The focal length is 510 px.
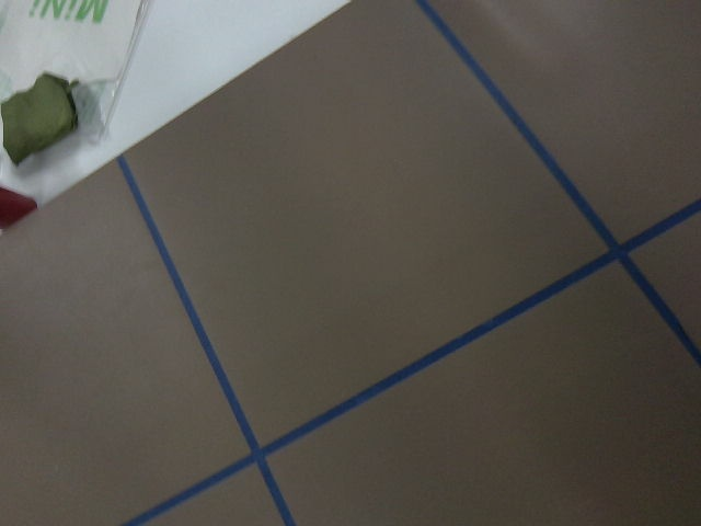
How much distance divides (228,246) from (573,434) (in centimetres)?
40.5

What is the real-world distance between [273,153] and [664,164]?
406 millimetres

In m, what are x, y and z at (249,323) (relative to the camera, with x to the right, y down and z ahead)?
(-0.112, 0.064, 0.562)

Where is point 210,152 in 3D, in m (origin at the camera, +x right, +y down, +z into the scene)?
(-0.171, -0.138, 0.621)

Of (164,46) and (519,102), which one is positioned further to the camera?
(164,46)

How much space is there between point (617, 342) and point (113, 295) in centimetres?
55.0

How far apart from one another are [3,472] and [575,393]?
64.6cm

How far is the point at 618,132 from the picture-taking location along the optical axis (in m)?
0.495

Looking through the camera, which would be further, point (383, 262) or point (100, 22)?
point (100, 22)

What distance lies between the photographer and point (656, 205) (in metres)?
0.470

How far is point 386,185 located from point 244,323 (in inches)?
8.54

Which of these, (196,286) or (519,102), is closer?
(519,102)

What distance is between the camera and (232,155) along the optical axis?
618mm

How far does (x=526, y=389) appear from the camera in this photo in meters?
0.469

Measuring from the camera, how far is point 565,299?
0.476 meters

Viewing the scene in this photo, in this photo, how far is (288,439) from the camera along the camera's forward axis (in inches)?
20.38

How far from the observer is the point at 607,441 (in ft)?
1.452

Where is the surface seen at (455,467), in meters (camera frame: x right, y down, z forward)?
(0.096, 0.187, 0.472)

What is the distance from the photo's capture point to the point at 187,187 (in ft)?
2.057

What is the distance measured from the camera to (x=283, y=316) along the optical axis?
1.812 ft

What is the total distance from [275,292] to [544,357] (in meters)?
0.283

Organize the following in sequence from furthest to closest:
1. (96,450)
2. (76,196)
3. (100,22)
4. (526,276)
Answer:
(100,22), (76,196), (96,450), (526,276)

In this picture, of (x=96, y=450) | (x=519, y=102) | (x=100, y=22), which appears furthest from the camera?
(x=100, y=22)
